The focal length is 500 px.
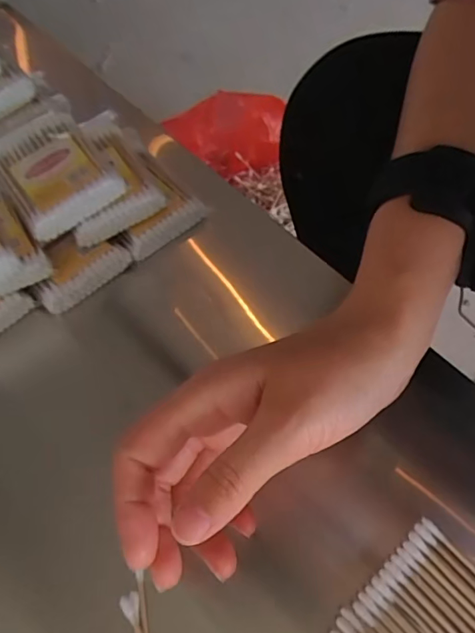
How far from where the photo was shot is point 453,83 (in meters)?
0.249

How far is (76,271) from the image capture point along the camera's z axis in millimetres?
301

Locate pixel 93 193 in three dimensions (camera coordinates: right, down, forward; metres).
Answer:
(-0.080, -0.068, 0.290)

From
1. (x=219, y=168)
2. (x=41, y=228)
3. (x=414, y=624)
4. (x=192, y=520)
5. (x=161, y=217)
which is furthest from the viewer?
(x=219, y=168)

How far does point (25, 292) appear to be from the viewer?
30.0 cm

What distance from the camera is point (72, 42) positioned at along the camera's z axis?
4.579 feet

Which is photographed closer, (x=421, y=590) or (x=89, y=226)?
(x=421, y=590)

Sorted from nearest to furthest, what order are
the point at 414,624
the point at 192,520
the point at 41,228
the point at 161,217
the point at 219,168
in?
the point at 192,520, the point at 414,624, the point at 41,228, the point at 161,217, the point at 219,168

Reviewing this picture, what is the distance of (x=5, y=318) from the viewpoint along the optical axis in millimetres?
294

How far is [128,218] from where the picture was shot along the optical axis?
0.309m

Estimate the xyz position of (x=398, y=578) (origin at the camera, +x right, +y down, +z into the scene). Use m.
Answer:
(0.078, 0.127, 0.232)

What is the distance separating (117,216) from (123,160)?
41mm

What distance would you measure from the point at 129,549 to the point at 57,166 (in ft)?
0.712

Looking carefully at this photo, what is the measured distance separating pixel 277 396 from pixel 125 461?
0.218 feet

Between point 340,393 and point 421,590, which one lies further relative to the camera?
point 421,590

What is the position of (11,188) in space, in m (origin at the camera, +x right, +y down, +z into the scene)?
(-0.129, -0.072, 0.299)

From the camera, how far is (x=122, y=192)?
30.0cm

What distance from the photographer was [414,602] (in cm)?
22.7

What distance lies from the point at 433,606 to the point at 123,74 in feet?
5.053

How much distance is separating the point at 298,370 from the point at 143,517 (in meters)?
0.082

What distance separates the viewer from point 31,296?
30.2 cm

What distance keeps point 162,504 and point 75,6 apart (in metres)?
1.404

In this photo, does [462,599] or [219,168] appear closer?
[462,599]
